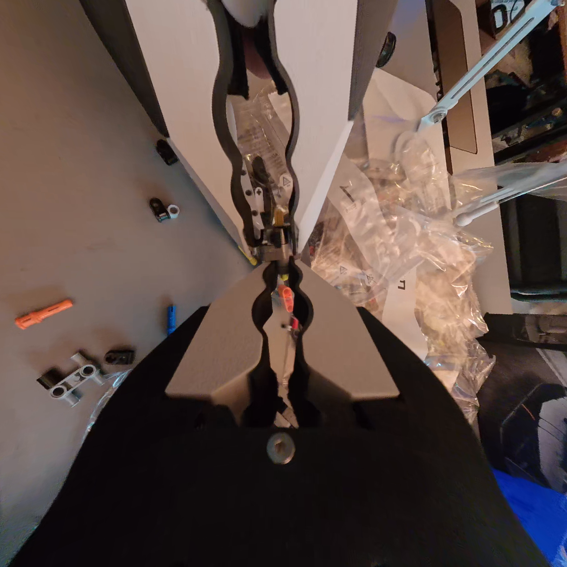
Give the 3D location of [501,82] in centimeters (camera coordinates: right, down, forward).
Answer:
(174.0, -159.9, 189.6)

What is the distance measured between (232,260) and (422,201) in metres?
0.242

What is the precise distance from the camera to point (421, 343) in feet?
0.755

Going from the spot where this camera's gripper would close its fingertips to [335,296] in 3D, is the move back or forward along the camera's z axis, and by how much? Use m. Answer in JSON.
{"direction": "back", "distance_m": 0.052}

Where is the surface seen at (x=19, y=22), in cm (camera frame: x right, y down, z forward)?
(-15.6, -15.4, 14.0)

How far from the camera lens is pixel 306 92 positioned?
0.081 metres

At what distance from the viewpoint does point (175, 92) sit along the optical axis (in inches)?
3.21

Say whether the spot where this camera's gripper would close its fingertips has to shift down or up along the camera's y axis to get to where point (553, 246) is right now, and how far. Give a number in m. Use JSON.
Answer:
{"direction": "up", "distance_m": 0.123}

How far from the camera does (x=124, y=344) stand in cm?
15.6

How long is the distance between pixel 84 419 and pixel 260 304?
142mm

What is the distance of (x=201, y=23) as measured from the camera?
0.071 m

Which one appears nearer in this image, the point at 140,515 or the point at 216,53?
the point at 140,515

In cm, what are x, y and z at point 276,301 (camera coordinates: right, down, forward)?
(-0.6, 1.6, 21.2)

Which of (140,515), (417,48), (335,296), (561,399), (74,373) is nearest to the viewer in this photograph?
(140,515)

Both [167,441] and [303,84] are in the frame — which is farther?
[303,84]

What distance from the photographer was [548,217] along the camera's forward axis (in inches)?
35.07

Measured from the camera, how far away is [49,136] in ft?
0.473

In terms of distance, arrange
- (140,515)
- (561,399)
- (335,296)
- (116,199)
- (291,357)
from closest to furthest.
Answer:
(140,515) < (335,296) < (116,199) < (291,357) < (561,399)

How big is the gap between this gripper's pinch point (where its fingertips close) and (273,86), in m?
0.181

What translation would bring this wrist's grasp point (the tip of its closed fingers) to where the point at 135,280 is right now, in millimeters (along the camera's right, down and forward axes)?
(-101, 13, 10)

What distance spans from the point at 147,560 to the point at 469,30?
2.396 feet

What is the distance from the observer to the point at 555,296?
94.6 cm

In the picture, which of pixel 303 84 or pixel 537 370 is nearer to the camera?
pixel 303 84

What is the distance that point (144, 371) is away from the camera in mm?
69

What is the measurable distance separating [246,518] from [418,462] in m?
0.034

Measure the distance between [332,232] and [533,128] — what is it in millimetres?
3167

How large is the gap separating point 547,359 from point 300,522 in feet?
1.384
